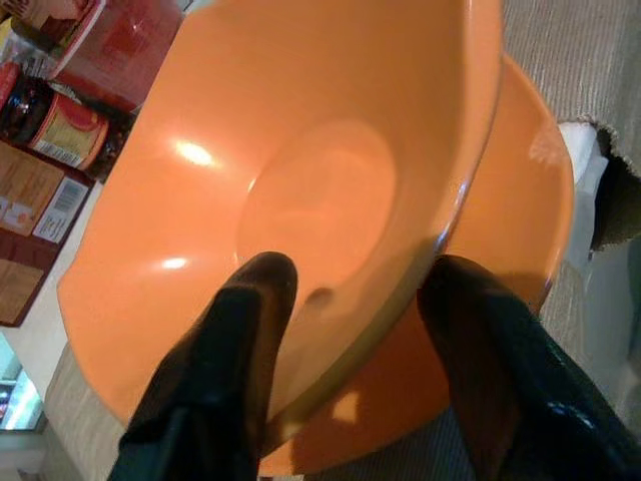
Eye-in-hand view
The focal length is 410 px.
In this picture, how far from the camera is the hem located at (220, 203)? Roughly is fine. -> No hem visible
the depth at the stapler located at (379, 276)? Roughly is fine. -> No stapler in this image
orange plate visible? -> Yep
